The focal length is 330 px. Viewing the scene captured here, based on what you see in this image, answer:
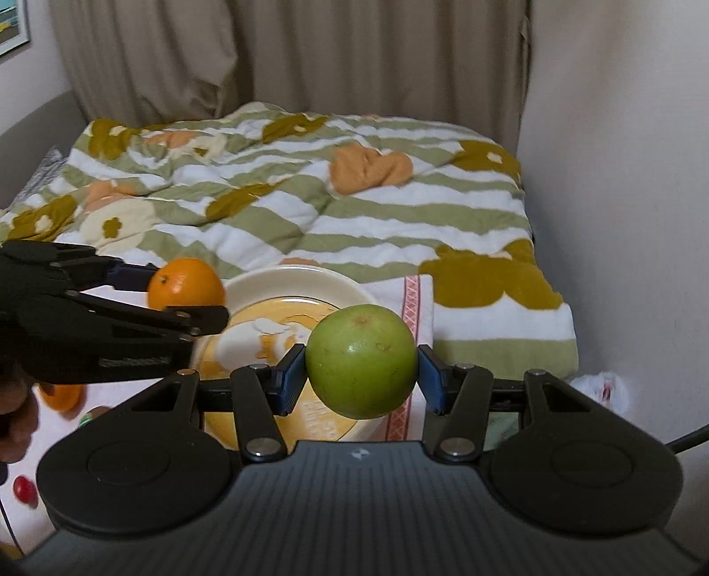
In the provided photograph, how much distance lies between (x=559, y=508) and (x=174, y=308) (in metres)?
0.193

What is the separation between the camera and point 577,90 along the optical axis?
2.004 feet

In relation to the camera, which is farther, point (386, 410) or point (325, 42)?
point (325, 42)

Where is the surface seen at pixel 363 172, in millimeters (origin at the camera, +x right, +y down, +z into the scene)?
(12, -259, 807)

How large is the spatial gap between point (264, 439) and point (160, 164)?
112.5 cm

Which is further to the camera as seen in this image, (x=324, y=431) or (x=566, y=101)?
(x=566, y=101)

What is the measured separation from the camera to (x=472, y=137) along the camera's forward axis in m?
1.005

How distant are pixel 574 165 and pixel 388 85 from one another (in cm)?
79.3

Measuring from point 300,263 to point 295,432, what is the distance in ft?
1.275

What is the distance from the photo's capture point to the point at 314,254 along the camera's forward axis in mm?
644

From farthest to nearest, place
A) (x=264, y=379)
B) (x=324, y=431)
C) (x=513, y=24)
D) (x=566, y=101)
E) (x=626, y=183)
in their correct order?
(x=513, y=24), (x=566, y=101), (x=626, y=183), (x=324, y=431), (x=264, y=379)

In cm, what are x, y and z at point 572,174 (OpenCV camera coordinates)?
(55.6, -26.2, 70.5)

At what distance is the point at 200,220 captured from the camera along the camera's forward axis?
2.409 ft

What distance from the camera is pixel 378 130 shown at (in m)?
1.040

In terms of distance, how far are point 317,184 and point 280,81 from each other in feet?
2.499

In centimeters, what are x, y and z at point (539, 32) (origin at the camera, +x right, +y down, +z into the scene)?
(58.0, -77.8, 72.4)

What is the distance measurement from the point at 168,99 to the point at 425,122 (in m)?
1.104

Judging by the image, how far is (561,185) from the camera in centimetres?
77.0

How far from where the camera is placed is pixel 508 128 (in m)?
1.079

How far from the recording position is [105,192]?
810 mm

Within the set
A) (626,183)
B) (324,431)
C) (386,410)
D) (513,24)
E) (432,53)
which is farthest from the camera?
(432,53)

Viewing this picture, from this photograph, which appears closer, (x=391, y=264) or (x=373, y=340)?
(x=373, y=340)

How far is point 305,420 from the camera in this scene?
0.801ft
